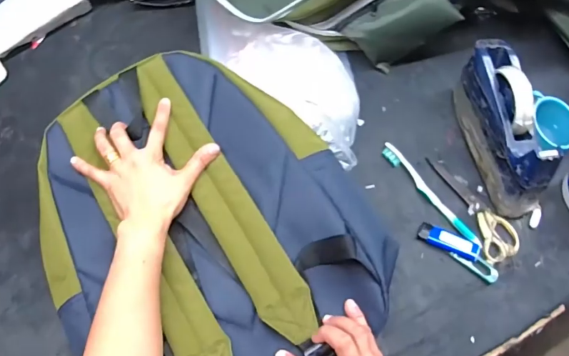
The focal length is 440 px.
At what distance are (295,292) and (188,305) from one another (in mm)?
112

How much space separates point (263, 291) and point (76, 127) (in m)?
0.30

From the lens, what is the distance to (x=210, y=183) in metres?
0.49

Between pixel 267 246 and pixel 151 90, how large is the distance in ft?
0.78

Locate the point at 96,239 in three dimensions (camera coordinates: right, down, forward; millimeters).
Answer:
(-208, 68, 455)

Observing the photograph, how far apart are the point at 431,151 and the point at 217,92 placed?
11.57 inches

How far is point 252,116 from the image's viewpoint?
511 millimetres

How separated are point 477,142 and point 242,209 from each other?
12.96 inches

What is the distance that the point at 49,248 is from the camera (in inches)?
17.81

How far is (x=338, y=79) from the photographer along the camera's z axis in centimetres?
57.2

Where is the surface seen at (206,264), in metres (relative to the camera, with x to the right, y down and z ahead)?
(-0.084, 0.093, 0.463)

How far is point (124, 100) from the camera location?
0.52m

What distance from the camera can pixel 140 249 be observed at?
0.41 metres

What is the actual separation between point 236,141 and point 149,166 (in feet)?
0.34

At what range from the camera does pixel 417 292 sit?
492mm

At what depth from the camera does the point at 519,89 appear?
1.558 ft

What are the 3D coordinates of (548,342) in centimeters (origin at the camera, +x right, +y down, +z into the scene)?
(89.6, 50.7, 118.7)

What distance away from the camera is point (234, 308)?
0.45 metres
